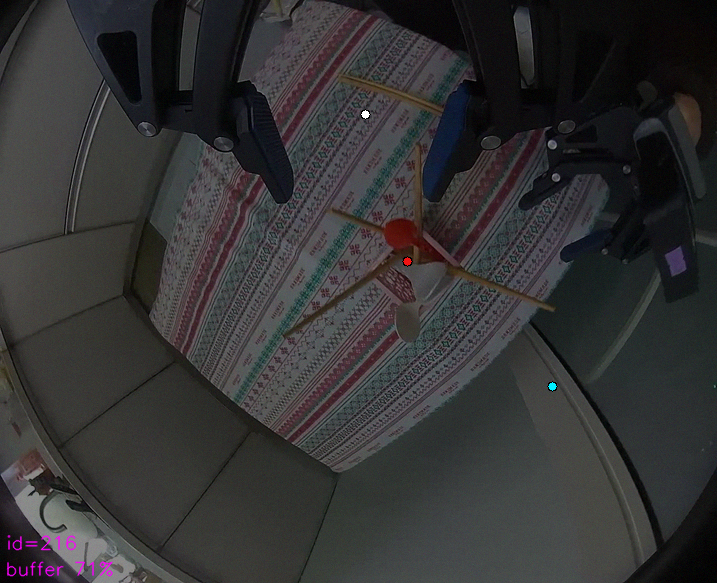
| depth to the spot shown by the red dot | 13.1 inches. |
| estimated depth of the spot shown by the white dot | 14.0 inches. |
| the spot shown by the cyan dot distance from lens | 11.5 inches. |
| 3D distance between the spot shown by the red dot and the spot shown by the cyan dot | 11.1 inches. |
